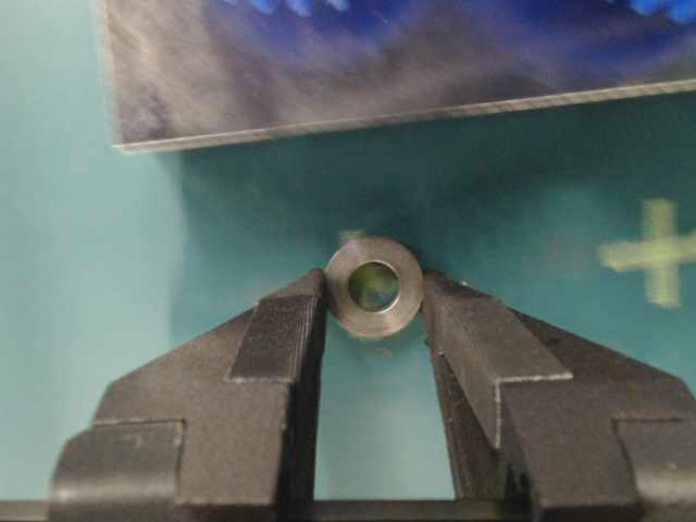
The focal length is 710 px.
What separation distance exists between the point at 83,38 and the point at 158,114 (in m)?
0.036

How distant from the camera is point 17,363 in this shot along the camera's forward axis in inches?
6.80

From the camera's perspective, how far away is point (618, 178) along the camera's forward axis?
0.162m

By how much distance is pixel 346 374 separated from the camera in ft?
0.562

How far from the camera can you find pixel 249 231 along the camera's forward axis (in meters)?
0.166

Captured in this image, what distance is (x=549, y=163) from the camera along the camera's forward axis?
16.2cm

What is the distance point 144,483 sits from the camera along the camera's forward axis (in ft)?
0.240

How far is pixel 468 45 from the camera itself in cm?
14.1

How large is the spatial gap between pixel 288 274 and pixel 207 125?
0.138ft

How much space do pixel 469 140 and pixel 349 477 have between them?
0.285 ft

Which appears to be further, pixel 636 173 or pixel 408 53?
pixel 636 173

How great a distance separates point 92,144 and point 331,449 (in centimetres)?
9.2

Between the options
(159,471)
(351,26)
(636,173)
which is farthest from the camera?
(636,173)

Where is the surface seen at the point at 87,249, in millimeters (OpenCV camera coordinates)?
(-61, -5, 168)

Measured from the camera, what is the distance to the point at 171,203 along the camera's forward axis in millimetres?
165

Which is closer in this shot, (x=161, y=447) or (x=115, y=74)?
(x=161, y=447)

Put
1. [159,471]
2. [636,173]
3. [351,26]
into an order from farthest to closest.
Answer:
[636,173], [351,26], [159,471]

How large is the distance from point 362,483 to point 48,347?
0.084 meters

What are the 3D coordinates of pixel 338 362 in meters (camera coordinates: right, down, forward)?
(-0.001, 0.022, 0.171)

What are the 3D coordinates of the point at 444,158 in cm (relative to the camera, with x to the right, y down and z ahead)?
(2.3, -2.6, 16.2)

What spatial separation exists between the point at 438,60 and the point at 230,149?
5.2 centimetres

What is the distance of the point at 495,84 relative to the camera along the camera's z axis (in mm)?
142

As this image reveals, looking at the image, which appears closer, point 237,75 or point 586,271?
point 237,75
